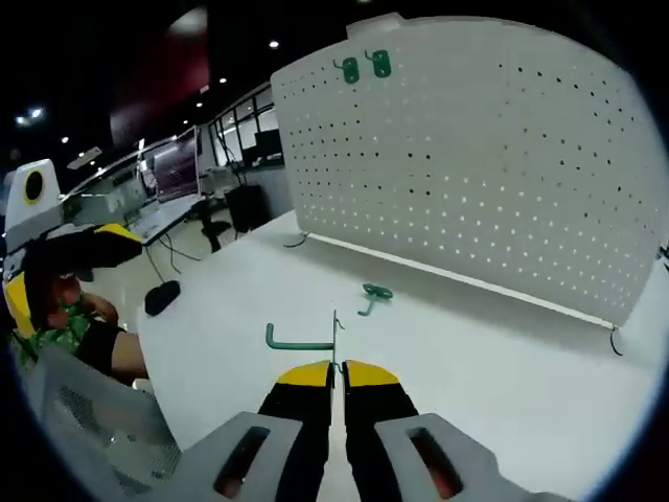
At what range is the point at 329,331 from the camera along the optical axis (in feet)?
0.88

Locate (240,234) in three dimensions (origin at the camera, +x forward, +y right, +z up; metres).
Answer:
(2.621, -1.240, 0.307)

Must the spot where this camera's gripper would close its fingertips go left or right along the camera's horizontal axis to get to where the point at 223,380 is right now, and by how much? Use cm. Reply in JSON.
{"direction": "left", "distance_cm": 15.1}

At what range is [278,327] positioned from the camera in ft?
0.93

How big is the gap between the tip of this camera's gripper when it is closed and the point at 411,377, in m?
0.12

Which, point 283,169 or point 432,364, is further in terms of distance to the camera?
point 283,169

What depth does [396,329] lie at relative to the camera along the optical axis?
254 mm

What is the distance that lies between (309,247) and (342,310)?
0.651 ft

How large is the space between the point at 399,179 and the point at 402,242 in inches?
4.06

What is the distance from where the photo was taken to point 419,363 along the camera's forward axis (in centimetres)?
20.9

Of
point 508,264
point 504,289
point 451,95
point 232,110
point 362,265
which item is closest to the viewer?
point 451,95

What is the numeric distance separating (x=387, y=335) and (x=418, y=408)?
100 mm

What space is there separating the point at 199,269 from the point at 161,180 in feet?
1.78

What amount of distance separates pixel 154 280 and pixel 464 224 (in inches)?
111.20

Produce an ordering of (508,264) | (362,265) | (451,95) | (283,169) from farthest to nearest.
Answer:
1. (283,169)
2. (362,265)
3. (508,264)
4. (451,95)

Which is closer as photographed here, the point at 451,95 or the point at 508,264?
the point at 451,95

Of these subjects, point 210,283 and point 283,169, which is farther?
point 283,169

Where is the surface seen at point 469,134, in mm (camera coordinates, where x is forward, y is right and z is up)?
(198, 157, 148)

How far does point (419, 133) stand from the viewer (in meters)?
0.24

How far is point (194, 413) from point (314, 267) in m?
0.31

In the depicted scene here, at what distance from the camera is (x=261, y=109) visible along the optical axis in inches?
154.63

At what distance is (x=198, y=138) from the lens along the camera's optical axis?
548 mm

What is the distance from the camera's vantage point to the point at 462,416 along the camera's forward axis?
0.14m

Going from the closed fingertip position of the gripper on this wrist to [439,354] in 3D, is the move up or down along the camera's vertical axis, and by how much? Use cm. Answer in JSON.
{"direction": "down", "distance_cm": 5.1}

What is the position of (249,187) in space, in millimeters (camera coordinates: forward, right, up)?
(2324, -1030, 825)

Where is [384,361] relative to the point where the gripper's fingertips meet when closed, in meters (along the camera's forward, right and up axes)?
(0.093, 0.039, -0.057)

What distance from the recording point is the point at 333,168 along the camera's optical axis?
35.7cm
